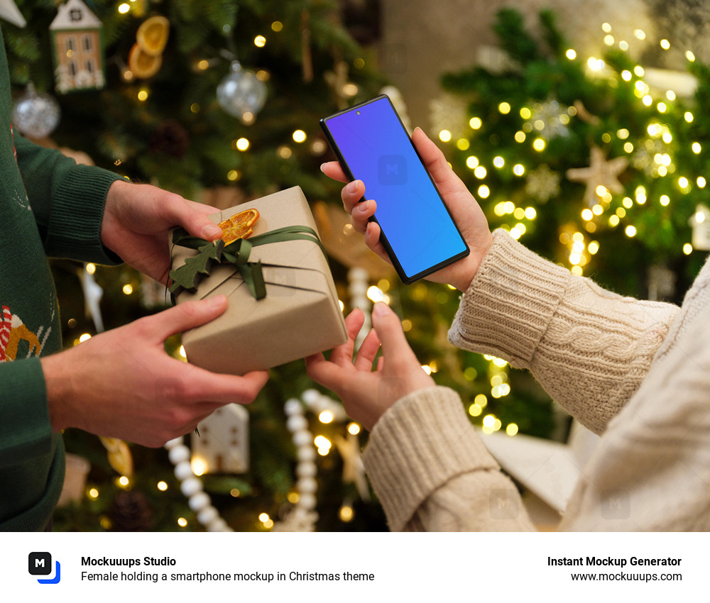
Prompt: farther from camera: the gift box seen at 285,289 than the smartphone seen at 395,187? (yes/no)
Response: No.

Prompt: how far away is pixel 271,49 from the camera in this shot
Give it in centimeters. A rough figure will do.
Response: 84 cm from the camera.

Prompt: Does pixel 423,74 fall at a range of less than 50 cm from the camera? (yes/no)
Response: No.

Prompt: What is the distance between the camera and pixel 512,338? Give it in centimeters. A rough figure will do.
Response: Somewhere near 57 cm.

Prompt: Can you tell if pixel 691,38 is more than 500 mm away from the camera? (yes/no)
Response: Yes.

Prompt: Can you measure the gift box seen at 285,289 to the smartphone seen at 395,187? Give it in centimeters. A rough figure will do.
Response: I'd say 15 cm.

